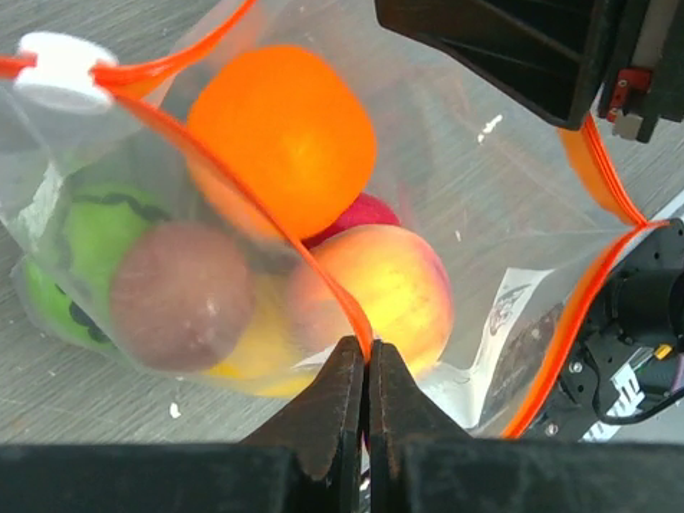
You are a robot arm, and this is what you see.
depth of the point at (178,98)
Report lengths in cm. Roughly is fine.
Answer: Approx. 35 cm
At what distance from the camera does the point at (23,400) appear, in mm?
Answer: Approx. 316 mm
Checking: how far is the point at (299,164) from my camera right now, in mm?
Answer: Approx. 220 mm
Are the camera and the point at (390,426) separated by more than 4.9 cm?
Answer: Yep
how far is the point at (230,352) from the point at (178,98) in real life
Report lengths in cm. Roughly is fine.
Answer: Approx. 19 cm
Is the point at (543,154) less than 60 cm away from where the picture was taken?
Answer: Yep
